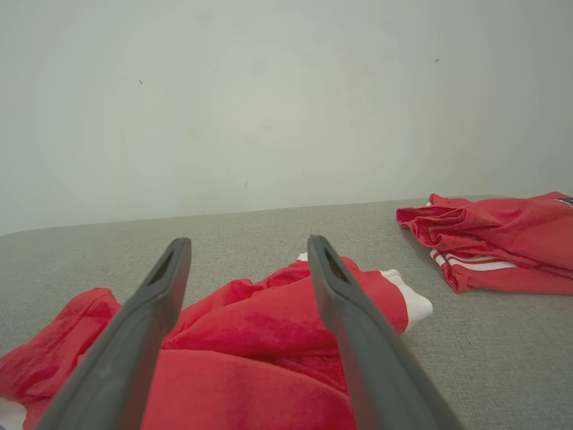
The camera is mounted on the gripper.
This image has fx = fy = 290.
the spot at pixel x=533, y=245 range from camera (centimeters) = 28.2
the spot at pixel x=323, y=394 distance from lens (centimeters) = 14.7
measured depth of the spot at pixel x=170, y=128 (centimeters) = 63.4
nearest pick (the spot at pixel x=214, y=368, the spot at pixel x=487, y=25) = spot at pixel x=214, y=368
Distance (the spot at pixel x=218, y=43, the spot at pixel x=170, y=128) (centimeters) = 19.5
